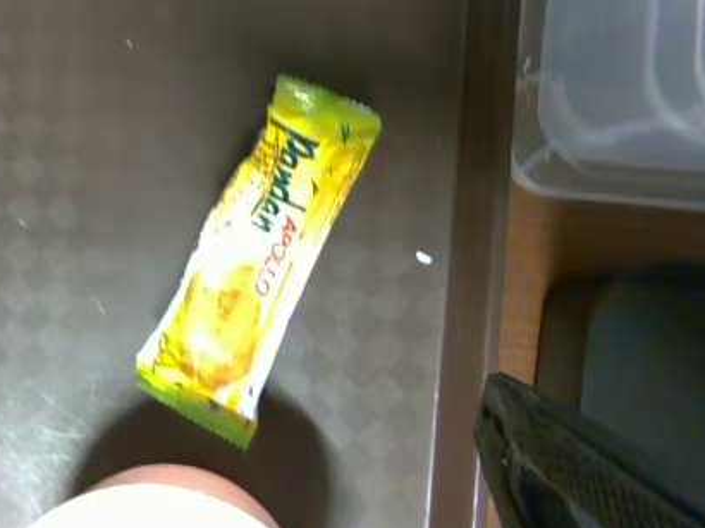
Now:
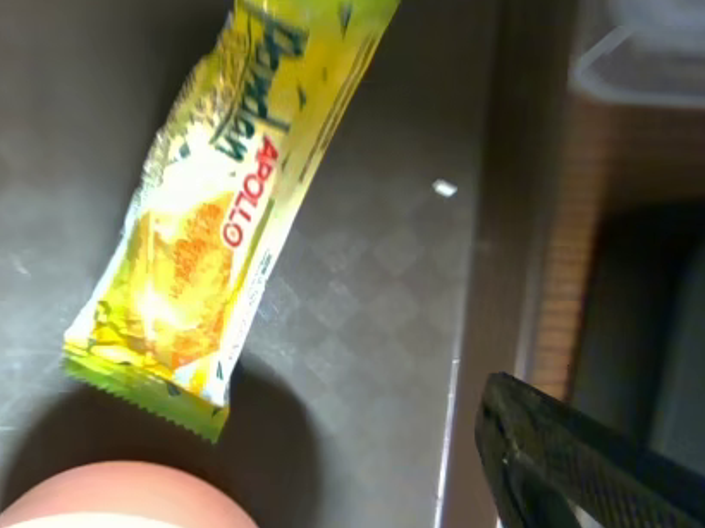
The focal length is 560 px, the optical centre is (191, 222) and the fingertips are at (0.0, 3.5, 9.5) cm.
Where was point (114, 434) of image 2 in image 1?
[165, 442]
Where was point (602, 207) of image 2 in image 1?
[545, 276]
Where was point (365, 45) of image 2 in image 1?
[359, 152]
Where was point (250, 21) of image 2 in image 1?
[277, 133]
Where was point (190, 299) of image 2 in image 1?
[229, 335]
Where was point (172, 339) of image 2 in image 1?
[214, 367]
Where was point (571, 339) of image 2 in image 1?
[527, 380]
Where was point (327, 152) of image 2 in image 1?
[332, 228]
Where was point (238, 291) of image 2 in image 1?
[265, 331]
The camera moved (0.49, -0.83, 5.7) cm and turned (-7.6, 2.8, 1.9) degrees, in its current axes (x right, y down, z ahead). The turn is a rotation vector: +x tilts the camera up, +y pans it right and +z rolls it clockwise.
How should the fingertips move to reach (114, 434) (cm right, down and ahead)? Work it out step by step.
Same point in image 1: (165, 442)
Lens distortion: small
With the camera's turn undone = (165, 442) rotated by (7.6, -2.8, -1.9) degrees = (145, 362)
Parallax in y = 362 - 434 = -72 px
Pixels from centre = 362 - 222 = 140 px
Depth = (focal length · move down - pixels from centre · move ahead) / parallax = (560 · (-0.83) - 140 · 5.7) / (-72) = (-464.8 - 798) / (-72) = -1262.8 / (-72) = 17.5 cm
Right of the camera = (x - centre x) · depth / focal length = (114 - 191) · 17.5 / 560 = -2.4 cm
Down from the camera = (y - centre y) · depth / focal length = (434 - 222) · 17.5 / 560 = 6.6 cm
Offset = (right, down, depth) - fingertips = (-2.4, 6.6, 17.5) - (0.0, 3.5, 9.5) = (-2.4, 3.1, 8.0) cm
Would the fingertips close on that exact spot? no
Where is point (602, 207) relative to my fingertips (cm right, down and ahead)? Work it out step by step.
Same point in image 1: (545, 276)
Lens distortion: small
With the camera's turn undone = (545, 276) rotated by (7.6, -2.8, -1.9) degrees = (507, 190)
Parallax in x = 507 - 602 = -95 px
Pixels from centre = 507 - 191 = 316 px
Depth = (focal length · move right - pixels from centre · move ahead) / parallax = (560 · 0.49 - 316 · 5.7) / (-95) = (274.4 - 1801.2) / (-95) = -1526.8 / (-95) = 16.1 cm
Right of the camera ≈ 12.0 cm
Down from the camera ≈ -0.5 cm
Offset = (right, down, depth) - fingertips = (12.0, -0.5, 16.1) - (0.0, 3.5, 9.5) = (12.0, -4.0, 6.6) cm
Would the fingertips close on that exact spot? no
